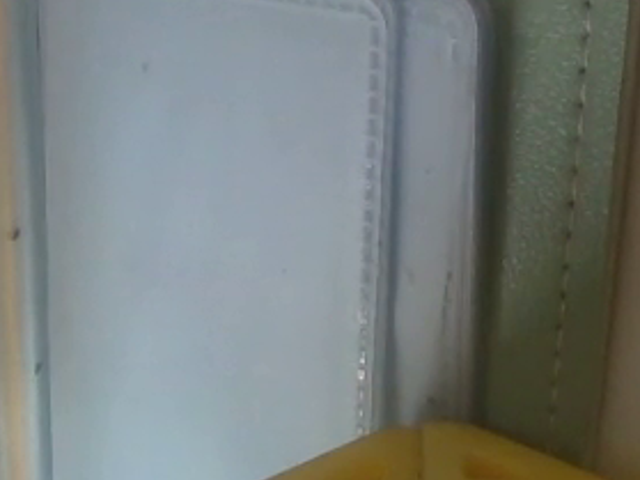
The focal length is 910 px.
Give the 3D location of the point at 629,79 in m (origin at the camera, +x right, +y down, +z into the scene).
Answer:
(0.027, -0.014, 0.076)

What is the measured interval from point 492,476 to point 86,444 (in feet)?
0.232

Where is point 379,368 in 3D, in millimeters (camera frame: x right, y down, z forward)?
(6, 13, 94)

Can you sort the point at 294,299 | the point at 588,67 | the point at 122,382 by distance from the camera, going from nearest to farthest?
the point at 588,67 < the point at 294,299 < the point at 122,382

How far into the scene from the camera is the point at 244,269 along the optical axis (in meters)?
0.103

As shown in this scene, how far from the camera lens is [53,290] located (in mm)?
129

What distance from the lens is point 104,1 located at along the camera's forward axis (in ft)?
0.354

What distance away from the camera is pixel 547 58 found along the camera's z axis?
7.9 centimetres

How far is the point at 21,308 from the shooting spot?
0.135m

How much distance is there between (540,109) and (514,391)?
0.092ft

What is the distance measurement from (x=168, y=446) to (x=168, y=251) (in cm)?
2.7

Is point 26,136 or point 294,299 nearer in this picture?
point 294,299

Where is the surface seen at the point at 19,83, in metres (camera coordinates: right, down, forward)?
(-0.040, -0.021, 0.123)

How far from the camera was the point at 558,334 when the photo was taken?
0.086m

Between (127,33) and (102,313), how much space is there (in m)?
0.038

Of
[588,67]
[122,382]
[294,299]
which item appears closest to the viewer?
[588,67]

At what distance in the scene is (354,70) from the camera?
0.087 metres

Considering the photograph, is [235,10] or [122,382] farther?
[122,382]

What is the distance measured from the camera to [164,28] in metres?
0.102

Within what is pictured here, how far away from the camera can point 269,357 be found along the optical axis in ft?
0.341

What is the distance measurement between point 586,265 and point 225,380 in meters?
0.047

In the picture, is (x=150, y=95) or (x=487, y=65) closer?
(x=487, y=65)

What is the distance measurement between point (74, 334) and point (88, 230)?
1.6 cm
